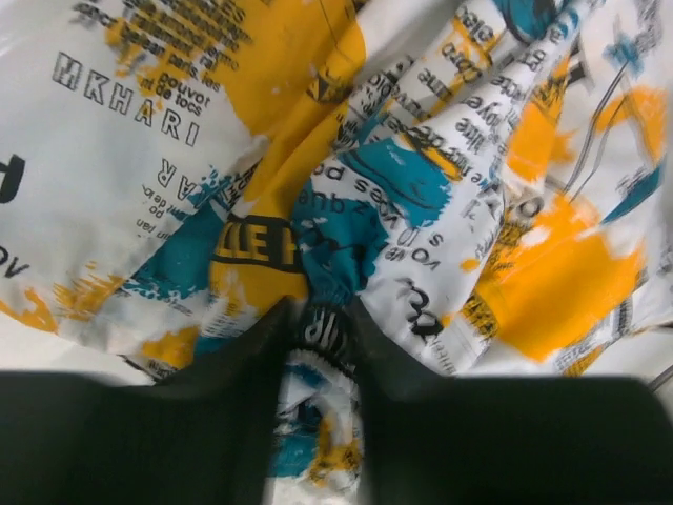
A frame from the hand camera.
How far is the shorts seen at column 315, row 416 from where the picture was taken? 14.8 cm
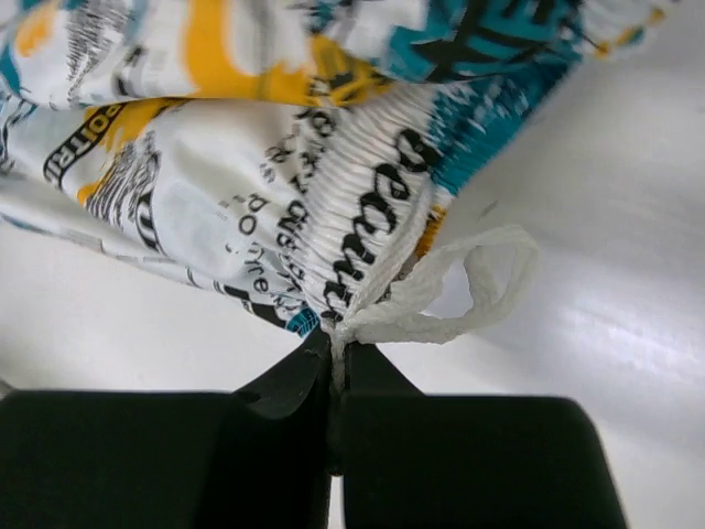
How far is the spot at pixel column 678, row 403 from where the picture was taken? 16.9 cm
